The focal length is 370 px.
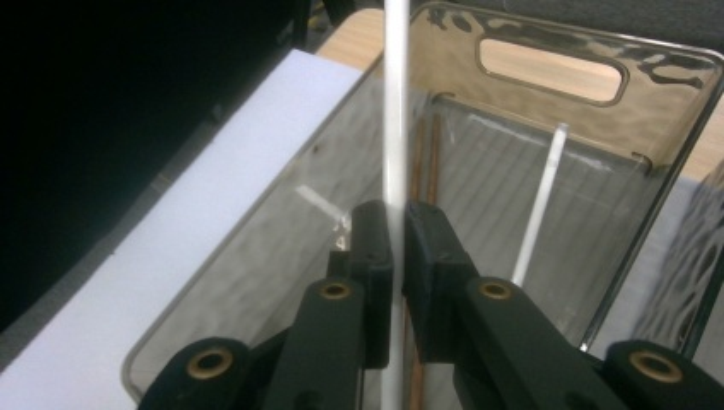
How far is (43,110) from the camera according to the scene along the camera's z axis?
0.649 metres

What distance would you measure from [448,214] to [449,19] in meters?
0.121

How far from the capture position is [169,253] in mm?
293

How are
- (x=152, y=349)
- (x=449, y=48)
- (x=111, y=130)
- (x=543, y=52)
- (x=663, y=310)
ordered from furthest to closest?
(x=111, y=130) > (x=449, y=48) > (x=543, y=52) > (x=152, y=349) > (x=663, y=310)

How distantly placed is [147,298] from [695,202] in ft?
1.164

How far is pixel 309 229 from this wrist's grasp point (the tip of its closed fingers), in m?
0.132

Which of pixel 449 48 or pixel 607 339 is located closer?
pixel 607 339

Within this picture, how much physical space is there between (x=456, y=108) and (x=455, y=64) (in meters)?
0.033

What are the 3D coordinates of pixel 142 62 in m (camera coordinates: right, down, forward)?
(-0.457, -0.298, 0.769)

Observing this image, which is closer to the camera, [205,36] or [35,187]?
[35,187]

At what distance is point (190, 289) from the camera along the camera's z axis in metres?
0.180

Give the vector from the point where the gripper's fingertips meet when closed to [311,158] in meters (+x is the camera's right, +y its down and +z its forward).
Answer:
(-0.037, -0.033, 0.095)

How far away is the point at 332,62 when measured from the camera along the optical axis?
0.343 m

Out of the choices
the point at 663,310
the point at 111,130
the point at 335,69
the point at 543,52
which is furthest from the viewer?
the point at 111,130

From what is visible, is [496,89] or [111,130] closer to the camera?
[496,89]

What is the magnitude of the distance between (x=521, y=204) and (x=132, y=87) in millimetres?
828

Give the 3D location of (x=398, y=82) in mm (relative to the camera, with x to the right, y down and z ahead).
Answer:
(8, -27, 83)

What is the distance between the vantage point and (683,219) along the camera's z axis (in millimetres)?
199

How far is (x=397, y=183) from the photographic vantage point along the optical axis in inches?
3.39

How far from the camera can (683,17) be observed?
1.051m

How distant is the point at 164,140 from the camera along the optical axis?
2.930 ft

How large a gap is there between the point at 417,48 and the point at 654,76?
13.1 centimetres

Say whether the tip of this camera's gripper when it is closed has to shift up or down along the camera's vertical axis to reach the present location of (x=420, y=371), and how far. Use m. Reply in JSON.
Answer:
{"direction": "down", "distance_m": 0.082}

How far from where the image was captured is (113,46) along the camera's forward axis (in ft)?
2.319

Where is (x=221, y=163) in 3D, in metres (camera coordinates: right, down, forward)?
(-0.122, -0.037, 0.323)

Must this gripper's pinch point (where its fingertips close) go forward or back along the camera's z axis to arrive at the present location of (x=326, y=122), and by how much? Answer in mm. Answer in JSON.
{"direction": "forward", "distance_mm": 94}

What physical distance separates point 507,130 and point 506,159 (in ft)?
0.080
